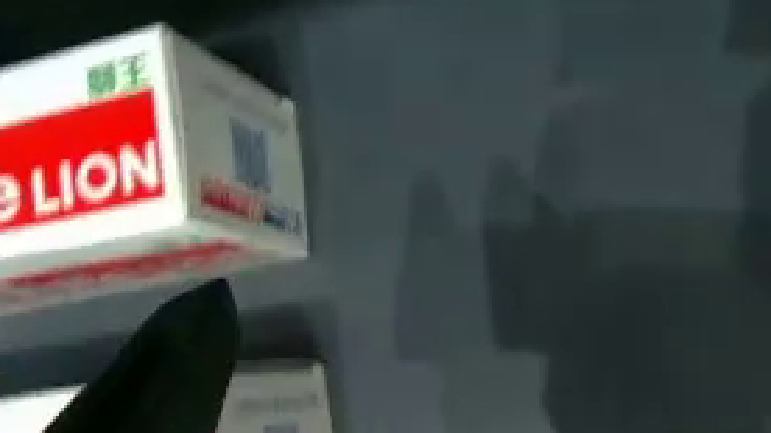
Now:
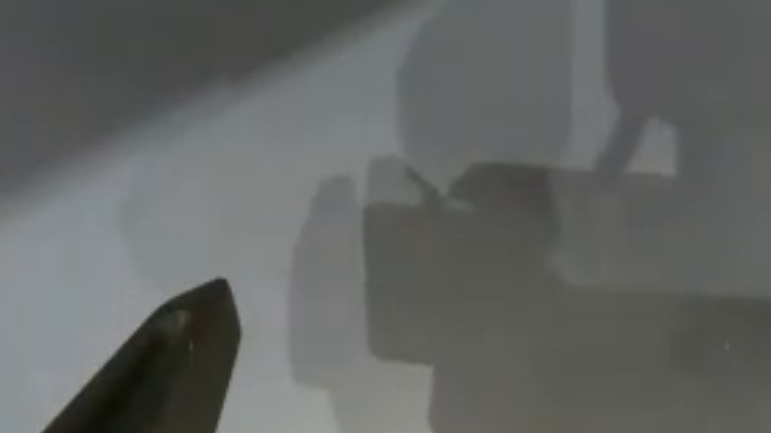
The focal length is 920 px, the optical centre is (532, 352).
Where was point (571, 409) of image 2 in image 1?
out of view
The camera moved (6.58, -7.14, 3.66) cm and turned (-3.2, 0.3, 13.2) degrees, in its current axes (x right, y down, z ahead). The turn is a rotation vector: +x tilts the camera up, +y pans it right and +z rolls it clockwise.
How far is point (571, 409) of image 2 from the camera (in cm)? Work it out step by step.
Match in image 1: out of view, so can't triangulate
Depth by eye ~ 17.2 cm
